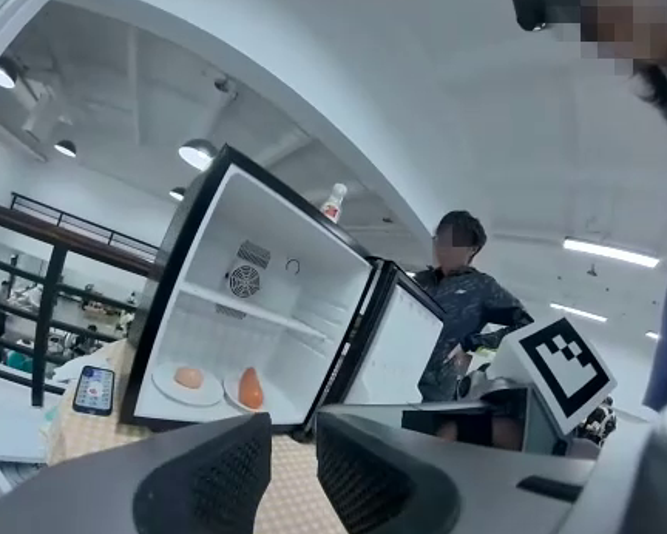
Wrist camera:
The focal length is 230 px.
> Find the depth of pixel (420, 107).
207.5 centimetres
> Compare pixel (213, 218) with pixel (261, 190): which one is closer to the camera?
pixel (261, 190)
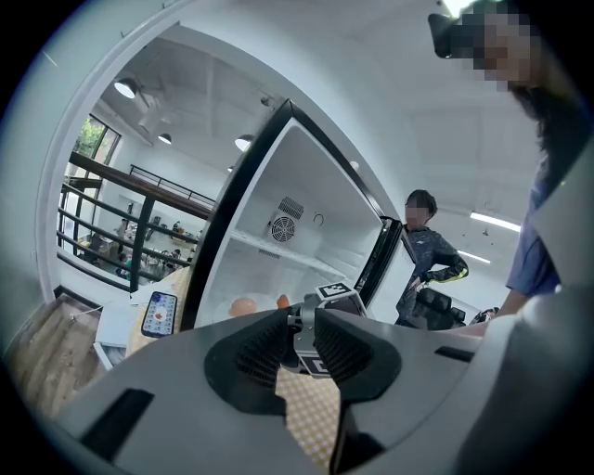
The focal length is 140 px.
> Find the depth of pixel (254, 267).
42.8 centimetres
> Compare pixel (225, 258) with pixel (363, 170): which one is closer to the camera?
pixel (225, 258)
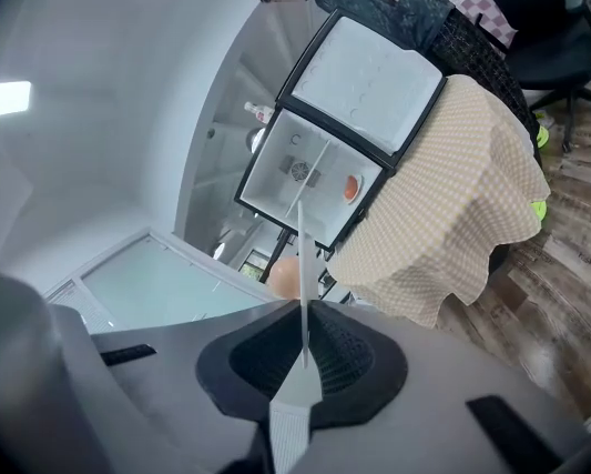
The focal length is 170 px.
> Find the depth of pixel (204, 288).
152.3 centimetres
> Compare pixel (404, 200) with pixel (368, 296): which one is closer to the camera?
pixel (404, 200)
